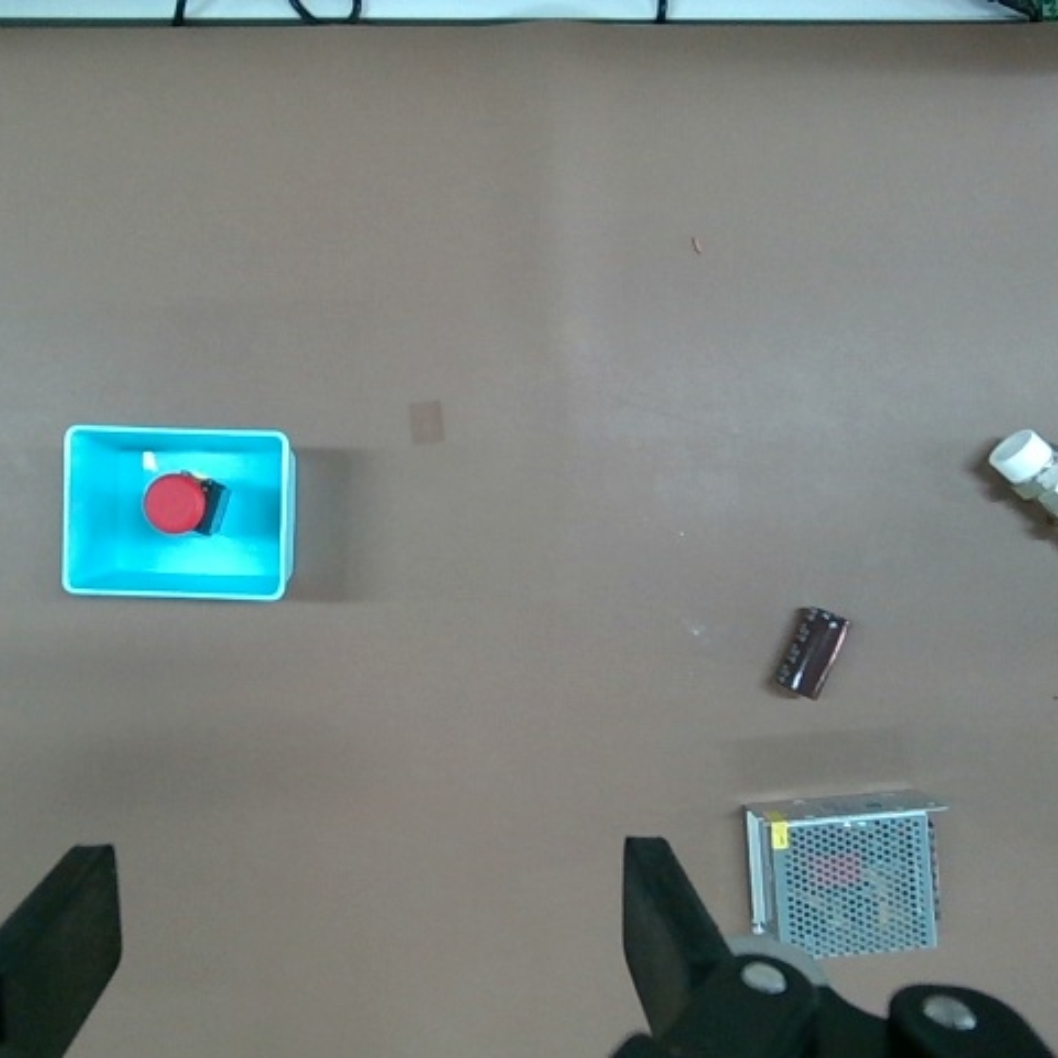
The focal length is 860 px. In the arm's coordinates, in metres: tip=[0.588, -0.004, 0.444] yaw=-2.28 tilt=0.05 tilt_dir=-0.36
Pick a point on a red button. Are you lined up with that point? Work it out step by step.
Red button: pixel (175, 501)
Spot straight below the gripper: (428, 600)
Error right in the picture ≈ -0.156 m
Error up in the picture ≈ 0.074 m
Picture right, in the arm's axes = (cos(yaw), sin(yaw)) = (cos(-2.28), sin(-2.28)) = (-0.651, -0.759)
Picture up, in the arm's axes = (-sin(yaw), cos(yaw)) = (0.759, -0.651)
Move = error right × picture right + error up × picture up = -0.156 × (-0.651, -0.759) + 0.074 × (0.759, -0.651) = (0.158, 0.070) m
Goal = tip + move = (0.588, -0.004) + (0.158, 0.070) = (0.746, 0.066) m
Distance to move = √(0.158² + 0.070²) = 0.173 m
Lined up (within 0.02 m)? 0.173 ≥ 0.02, so no
